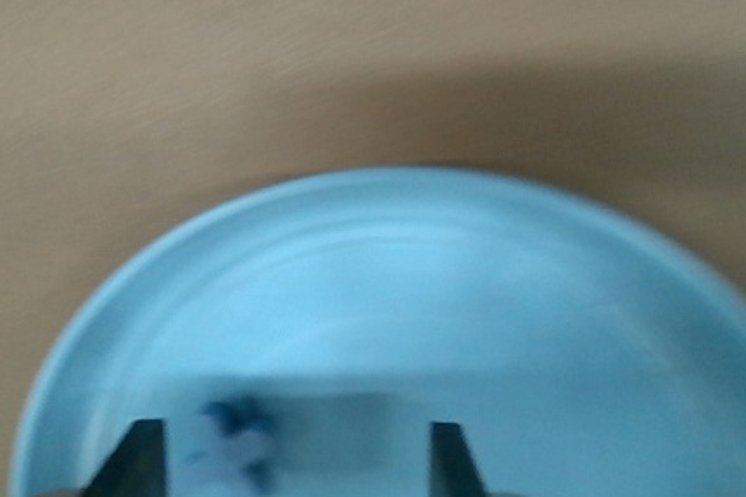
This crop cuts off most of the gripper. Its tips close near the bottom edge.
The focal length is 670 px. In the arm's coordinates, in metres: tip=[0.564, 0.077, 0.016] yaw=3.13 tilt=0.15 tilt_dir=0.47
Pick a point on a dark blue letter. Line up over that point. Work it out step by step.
Dark blue letter: at (239, 432)
Going straight down, the gripper lands at: (306, 443)
Offset right in the picture: about -0.017 m
Offset up in the picture: about 0.006 m
Picture right, in the arm's axes = (cos(yaw), sin(yaw)) = (cos(3.13), sin(3.13)) = (-1.000, 0.012)
Picture up, in the arm's axes = (-sin(yaw), cos(yaw)) = (-0.012, -1.000)
Move = offset right * picture right + offset up * picture up = -0.017 * (-1.000, 0.012) + 0.006 * (-0.012, -1.000) = (0.017, -0.006) m
Goal = tip + move = (0.564, 0.077) + (0.017, -0.006) = (0.581, 0.071) m
Distance to move = sqrt(0.017^2 + (-0.006)^2) = 0.018 m
Lined up before moving (within 0.02 m)? 0.018 < 0.02, so yes
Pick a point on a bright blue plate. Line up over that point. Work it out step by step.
Bright blue plate: at (608, 339)
Going straight down, the gripper lands at: (306, 443)
Offset right in the picture: about 0.077 m
Offset up in the picture: about 0.033 m
Picture right, in the arm's axes = (cos(yaw), sin(yaw)) = (cos(3.13), sin(3.13)) = (-1.000, 0.012)
Picture up, in the arm's axes = (-sin(yaw), cos(yaw)) = (-0.012, -1.000)
Move = offset right * picture right + offset up * picture up = 0.077 * (-1.000, 0.012) + 0.033 * (-0.012, -1.000) = (-0.077, -0.032) m
Goal = tip + move = (0.564, 0.077) + (-0.077, -0.032) = (0.487, 0.045) m
Distance to move = sqrt((-0.077)^2 + (-0.032)^2) = 0.083 m
Lined up before moving (within 0.02 m)? 0.083 >= 0.02, so no
